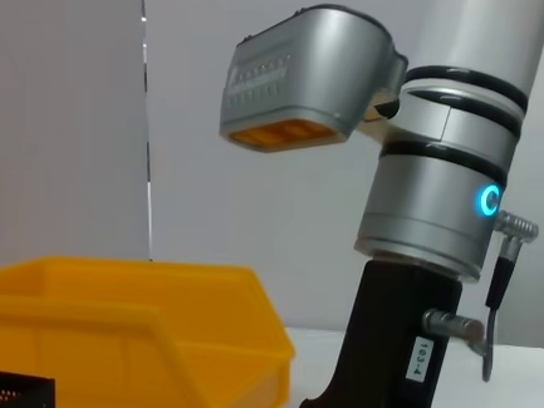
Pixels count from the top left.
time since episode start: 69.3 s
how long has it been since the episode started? 69.3 seconds
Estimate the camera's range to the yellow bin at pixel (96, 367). about 44.9 centimeters
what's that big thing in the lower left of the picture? it's an open yellow plastic bin.
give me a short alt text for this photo silver and black robot arm in a workspace
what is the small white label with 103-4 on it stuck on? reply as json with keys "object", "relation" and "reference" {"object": "white label", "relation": "on", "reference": "black part of the robot arm"}
